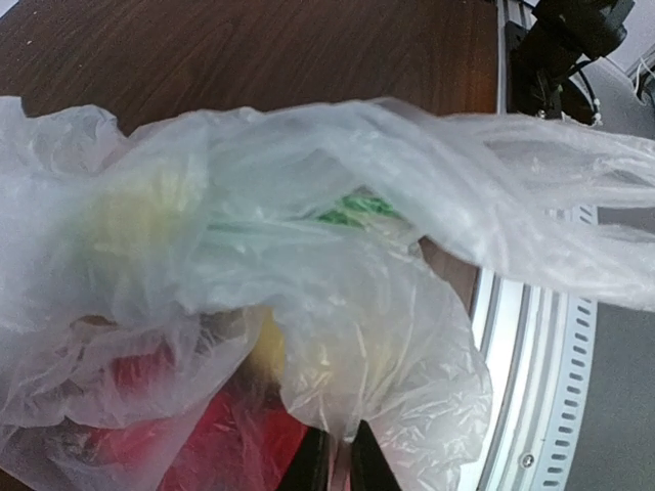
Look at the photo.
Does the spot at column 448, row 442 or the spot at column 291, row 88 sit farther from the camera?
The spot at column 291, row 88 sits farther back.
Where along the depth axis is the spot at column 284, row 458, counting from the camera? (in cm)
The spot at column 284, row 458 sits about 16.6 cm away.
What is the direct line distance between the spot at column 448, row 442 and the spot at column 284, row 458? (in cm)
Estimated: 8.9 cm.
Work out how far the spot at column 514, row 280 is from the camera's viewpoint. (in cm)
Around 23.1 cm.
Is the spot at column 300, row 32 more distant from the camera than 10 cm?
Yes
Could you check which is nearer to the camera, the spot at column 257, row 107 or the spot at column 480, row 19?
The spot at column 257, row 107 is the nearer one.
